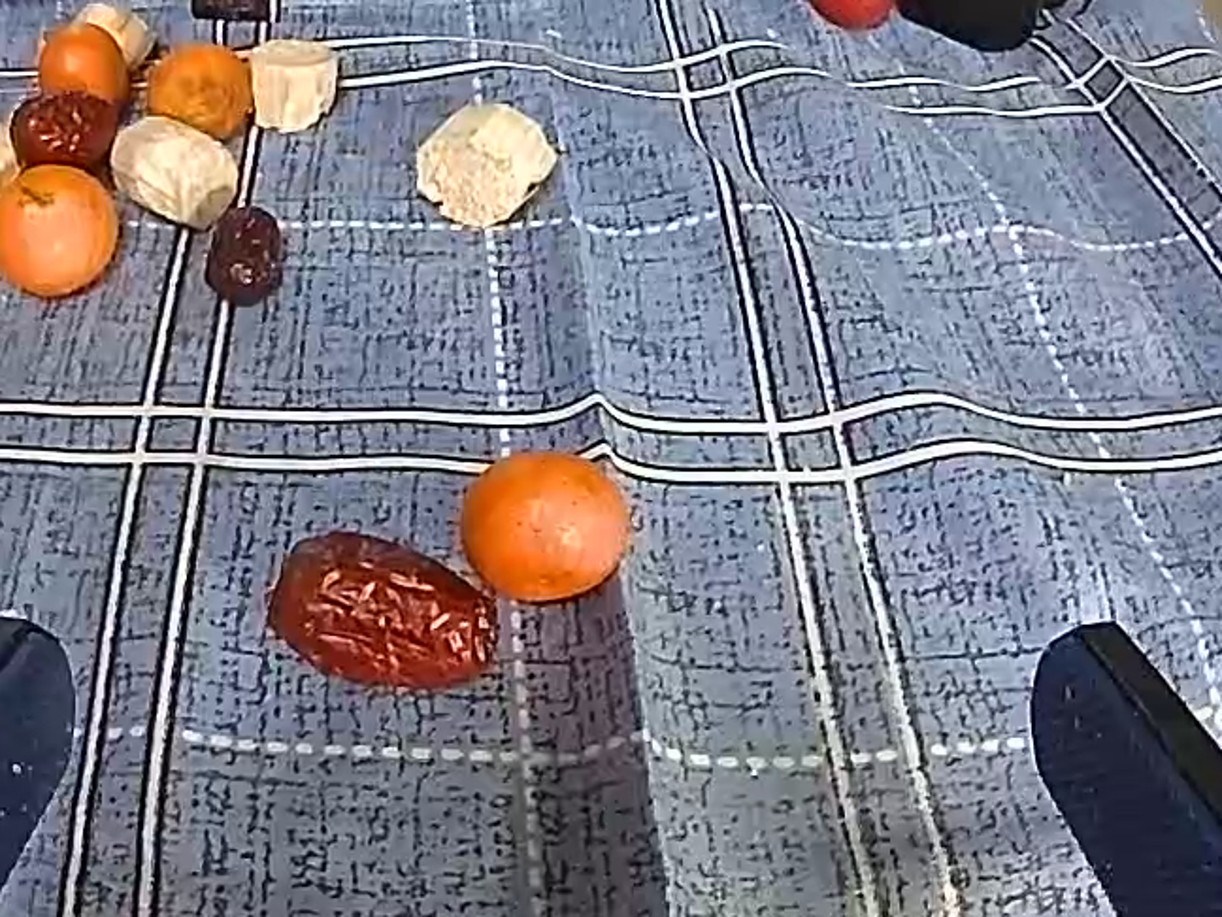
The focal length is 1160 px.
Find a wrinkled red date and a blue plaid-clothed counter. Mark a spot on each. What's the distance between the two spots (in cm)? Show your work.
Wrinkled red date: pixel (383, 608), depth ≈ 21.3 cm
Blue plaid-clothed counter: pixel (760, 312), depth ≈ 29.7 cm
Offset in the image plane ≈ 10.2 cm
Depth offset = 29.7 - 21.3 = 8.4 cm
Total distance = √(offset in the image plane² + depth offset²) = √(10.2² + 8.4²) = 13.2 cm
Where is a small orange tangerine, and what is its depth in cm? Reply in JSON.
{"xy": [547, 523], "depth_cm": 22.1}
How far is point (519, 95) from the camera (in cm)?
36.0
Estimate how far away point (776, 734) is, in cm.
21.6
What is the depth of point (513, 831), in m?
0.200
